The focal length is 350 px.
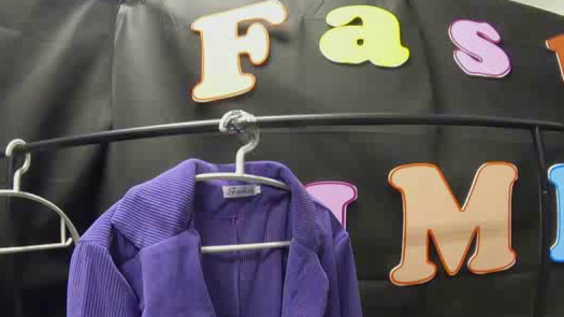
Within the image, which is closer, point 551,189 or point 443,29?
point 551,189

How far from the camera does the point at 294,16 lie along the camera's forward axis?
86.2 cm

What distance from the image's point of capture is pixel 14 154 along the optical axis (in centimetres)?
40.2

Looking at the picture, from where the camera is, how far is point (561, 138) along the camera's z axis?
704mm

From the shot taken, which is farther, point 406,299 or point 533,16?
point 533,16

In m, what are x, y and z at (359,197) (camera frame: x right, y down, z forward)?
(0.163, 0.090, 0.705)

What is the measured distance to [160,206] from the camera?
310 millimetres

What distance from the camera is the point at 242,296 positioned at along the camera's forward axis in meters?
0.380

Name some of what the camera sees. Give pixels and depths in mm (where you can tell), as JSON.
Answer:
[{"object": "white hanger", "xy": [241, 160]}, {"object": "black rail", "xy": [345, 119], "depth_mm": 421}]

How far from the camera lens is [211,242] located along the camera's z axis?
1.221 feet

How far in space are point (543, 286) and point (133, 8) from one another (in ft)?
4.220

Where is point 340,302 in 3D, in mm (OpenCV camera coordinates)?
(82, 224, 432)

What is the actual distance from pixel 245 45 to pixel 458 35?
56.7 cm

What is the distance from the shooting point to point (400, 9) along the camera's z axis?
0.835m

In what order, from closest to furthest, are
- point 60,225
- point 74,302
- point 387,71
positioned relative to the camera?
point 74,302 → point 60,225 → point 387,71

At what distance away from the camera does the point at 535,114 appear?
0.744 m

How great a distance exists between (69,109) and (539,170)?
3.080 ft

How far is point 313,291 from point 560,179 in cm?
72.8
